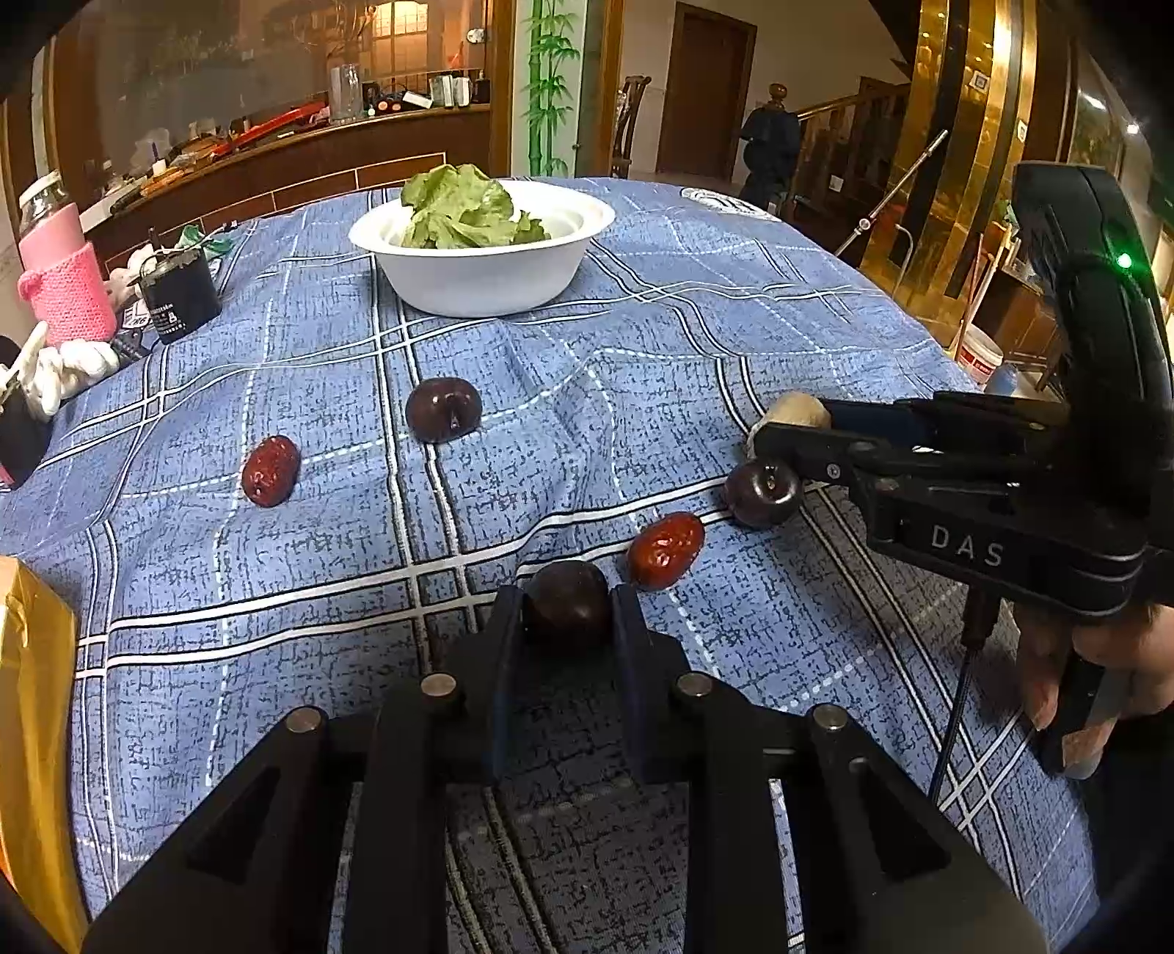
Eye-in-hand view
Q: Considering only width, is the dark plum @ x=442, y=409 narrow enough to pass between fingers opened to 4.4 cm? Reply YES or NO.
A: YES.
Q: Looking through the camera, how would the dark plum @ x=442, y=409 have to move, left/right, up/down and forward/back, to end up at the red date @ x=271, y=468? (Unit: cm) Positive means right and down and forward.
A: -6.3, 2.1, -1.7
